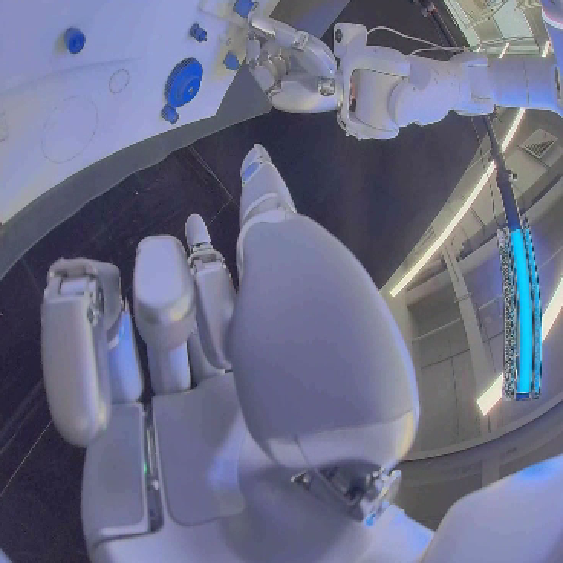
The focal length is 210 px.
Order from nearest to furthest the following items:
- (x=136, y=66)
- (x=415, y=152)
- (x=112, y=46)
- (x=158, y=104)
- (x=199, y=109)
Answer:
(x=112, y=46) < (x=136, y=66) < (x=158, y=104) < (x=199, y=109) < (x=415, y=152)

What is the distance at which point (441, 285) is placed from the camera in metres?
2.611

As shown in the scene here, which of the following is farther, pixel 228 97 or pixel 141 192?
pixel 141 192

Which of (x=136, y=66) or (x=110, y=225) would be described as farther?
(x=110, y=225)

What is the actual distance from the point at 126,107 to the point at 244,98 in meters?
0.344

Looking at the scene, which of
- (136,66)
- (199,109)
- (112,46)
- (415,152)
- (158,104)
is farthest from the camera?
(415,152)

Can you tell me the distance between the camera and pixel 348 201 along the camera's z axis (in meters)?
1.048

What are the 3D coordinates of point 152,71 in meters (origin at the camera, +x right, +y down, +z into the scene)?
(-0.139, -0.182, 0.146)

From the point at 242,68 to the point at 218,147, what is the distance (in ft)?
1.688

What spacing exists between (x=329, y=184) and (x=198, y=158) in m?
0.653

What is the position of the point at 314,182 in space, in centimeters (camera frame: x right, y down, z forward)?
(17.3, -39.6, 99.2)

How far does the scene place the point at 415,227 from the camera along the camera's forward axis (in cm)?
113.2

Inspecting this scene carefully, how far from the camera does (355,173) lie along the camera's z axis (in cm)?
99.2

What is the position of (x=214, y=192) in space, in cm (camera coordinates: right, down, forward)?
(-26.2, -28.2, 75.5)

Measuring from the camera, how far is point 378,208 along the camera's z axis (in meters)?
1.078

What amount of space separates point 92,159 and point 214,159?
664 millimetres

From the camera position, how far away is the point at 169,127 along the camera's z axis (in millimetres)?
254

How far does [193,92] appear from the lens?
213mm

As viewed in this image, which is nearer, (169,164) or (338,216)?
(169,164)

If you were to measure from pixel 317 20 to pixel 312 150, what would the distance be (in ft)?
1.861

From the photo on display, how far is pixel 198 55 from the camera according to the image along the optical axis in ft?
0.614

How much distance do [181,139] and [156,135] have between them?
8.5 cm

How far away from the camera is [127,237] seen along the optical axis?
0.579m
